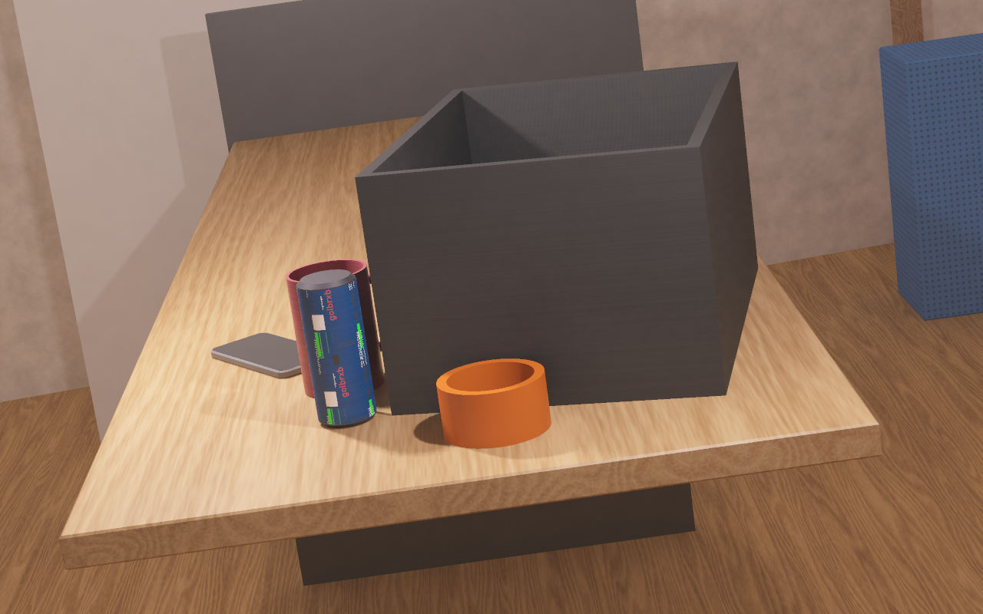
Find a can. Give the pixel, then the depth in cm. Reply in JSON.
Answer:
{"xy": [336, 348], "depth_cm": 173.1}

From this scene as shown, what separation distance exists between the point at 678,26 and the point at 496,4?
5.599 ft

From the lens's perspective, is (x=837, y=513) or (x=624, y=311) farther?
(x=837, y=513)

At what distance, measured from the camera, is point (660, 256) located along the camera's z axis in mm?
1678

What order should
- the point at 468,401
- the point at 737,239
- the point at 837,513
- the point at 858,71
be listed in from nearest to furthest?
the point at 468,401, the point at 737,239, the point at 837,513, the point at 858,71

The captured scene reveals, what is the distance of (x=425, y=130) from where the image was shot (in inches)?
75.22

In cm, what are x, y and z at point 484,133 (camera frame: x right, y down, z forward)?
(-0.7, -18.3, 208.0)

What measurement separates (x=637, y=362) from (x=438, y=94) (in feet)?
5.126

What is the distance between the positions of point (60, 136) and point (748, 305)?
1987mm

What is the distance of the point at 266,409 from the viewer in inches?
72.31

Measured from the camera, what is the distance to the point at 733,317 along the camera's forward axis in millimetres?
1808

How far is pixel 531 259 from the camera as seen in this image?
5.582 feet

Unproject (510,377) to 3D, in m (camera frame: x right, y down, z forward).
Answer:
(0.016, 0.061, 1.722)

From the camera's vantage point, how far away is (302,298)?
172.9 cm

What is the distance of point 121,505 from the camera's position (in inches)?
64.57

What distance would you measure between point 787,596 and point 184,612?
1028 millimetres

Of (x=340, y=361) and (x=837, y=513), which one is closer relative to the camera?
(x=340, y=361)

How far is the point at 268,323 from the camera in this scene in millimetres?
2124
